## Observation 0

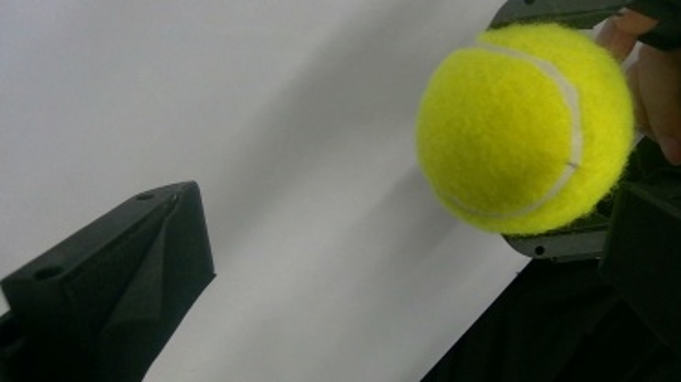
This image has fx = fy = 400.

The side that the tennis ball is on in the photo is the right.
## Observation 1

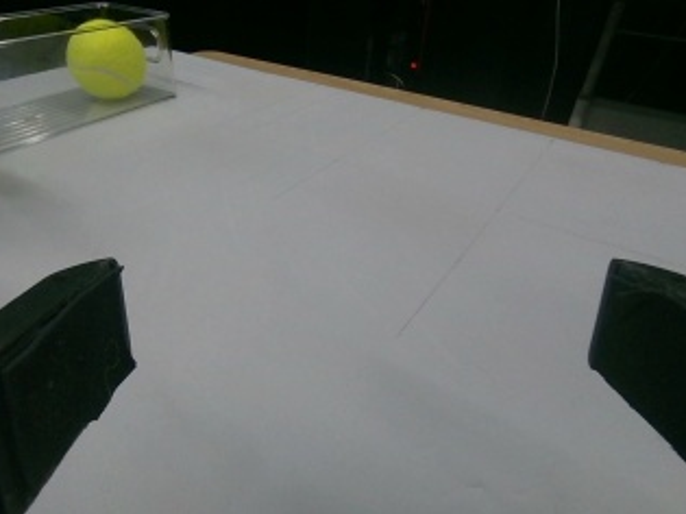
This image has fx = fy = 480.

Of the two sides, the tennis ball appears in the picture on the left.
